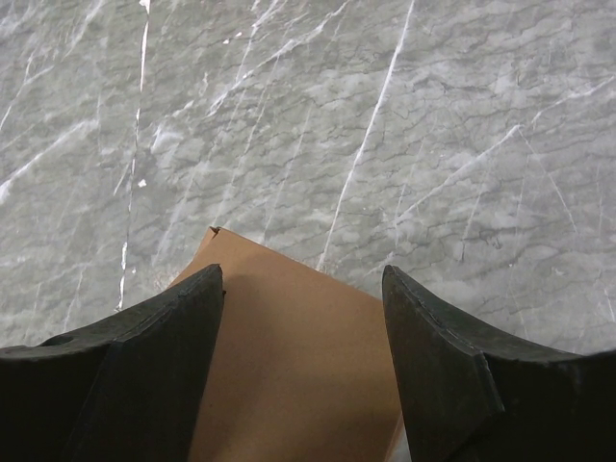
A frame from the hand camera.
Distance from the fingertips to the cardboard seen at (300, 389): 4.2 cm.
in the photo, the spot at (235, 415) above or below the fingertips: Below.
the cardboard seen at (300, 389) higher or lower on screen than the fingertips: Lower.
